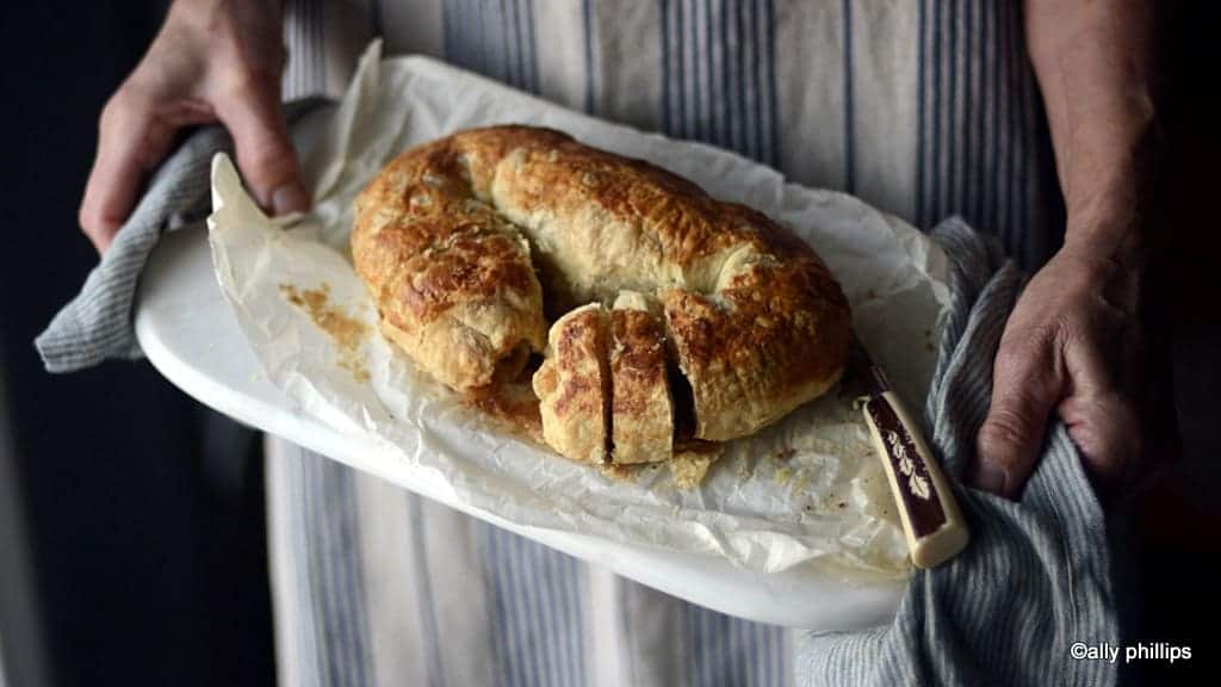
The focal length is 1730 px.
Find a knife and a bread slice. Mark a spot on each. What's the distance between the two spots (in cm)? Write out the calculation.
Knife: at (906, 464), depth ~ 98.9 cm
Bread slice: at (639, 384), depth ~ 100.9 cm
Offset across the image ~ 15.9 cm
Depth offset = 100.9 - 98.9 = 2.0 cm
Straight-line distance = sqrt(offset across the image**2 + depth offset**2) = sqrt(15.9**2 + 2.0**2) = 16.0 cm
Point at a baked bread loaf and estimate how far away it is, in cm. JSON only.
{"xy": [597, 251], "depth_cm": 108.8}
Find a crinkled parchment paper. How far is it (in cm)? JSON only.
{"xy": [508, 472], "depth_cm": 104.0}
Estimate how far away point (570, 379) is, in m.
1.019
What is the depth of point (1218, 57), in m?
1.498
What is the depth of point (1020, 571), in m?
0.959
